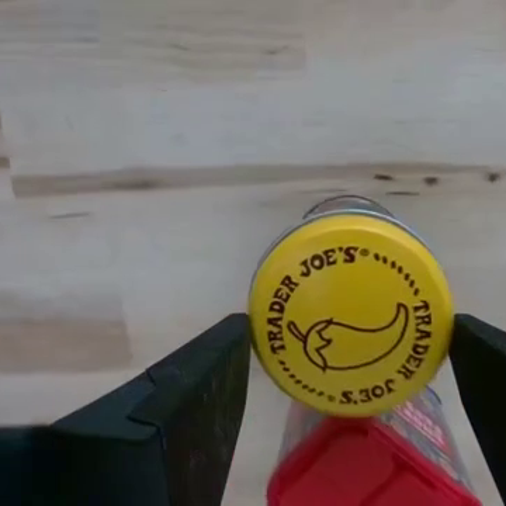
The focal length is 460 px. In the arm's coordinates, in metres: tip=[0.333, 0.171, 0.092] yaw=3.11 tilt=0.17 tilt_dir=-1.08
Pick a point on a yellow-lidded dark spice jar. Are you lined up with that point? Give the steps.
Yellow-lidded dark spice jar: pixel (350, 328)
Going straight down, the gripper lands at: (355, 333)
Gap right in the picture: about -0.002 m
Gap up in the picture: about 0.004 m
Picture right, in the arm's axes = (cos(yaw), sin(yaw)) = (cos(3.11), sin(3.11)) = (-1.000, 0.032)
Picture up, in the arm's axes = (-sin(yaw), cos(yaw)) = (-0.032, -1.000)
Move = gap right * picture right + gap up * picture up = -0.002 * (-1.000, 0.032) + 0.004 * (-0.032, -1.000) = (0.002, -0.004) m
New position = tip + move = (0.333, 0.171) + (0.002, -0.004) = (0.335, 0.167) m
Length of the move = sqrt(0.002^2 + (-0.004)^2) = 0.004 m
Lined up (within 0.02 m)? 0.004 < 0.02, so yes
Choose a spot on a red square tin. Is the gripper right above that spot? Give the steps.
Red square tin: pixel (371, 471)
Going straight down, the gripper lands at: (355, 333)
Gap right in the picture: about 0.006 m
Gap up in the picture: about -0.055 m
Picture right, in the arm's axes = (cos(yaw), sin(yaw)) = (cos(3.11), sin(3.11)) = (-1.000, 0.032)
Picture up, in the arm's axes = (-sin(yaw), cos(yaw)) = (-0.032, -1.000)
Move = gap right * picture right + gap up * picture up = 0.006 * (-1.000, 0.032) + (-0.055) * (-0.032, -1.000) = (-0.004, 0.055) m
New position = tip + move = (0.333, 0.171) + (-0.004, 0.055) = (0.329, 0.226) m
Length of the move = sqrt((-0.004)^2 + 0.055^2) = 0.055 m
Lined up (within 0.02 m)? 0.055 >= 0.02, so no
